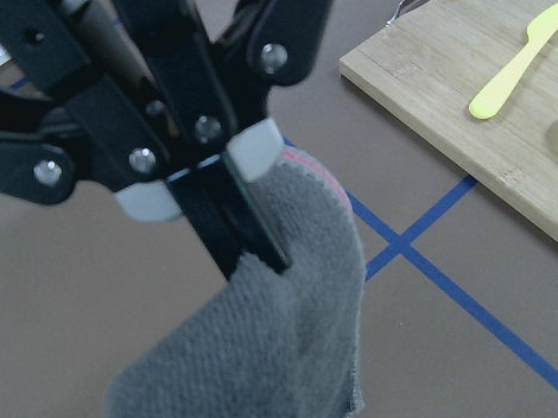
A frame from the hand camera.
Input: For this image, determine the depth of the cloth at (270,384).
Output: It's about 149 millimeters away.
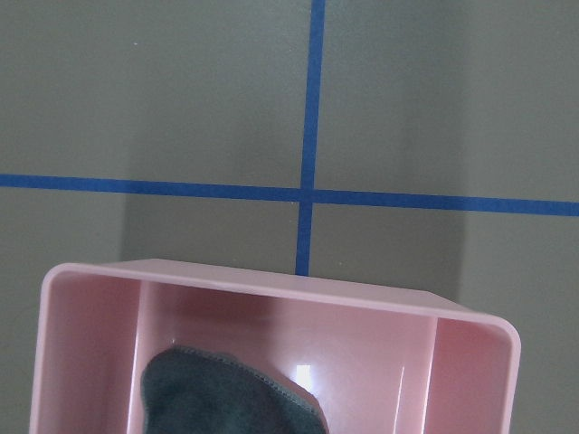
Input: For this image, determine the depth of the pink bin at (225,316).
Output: It's about 315 millimeters away.
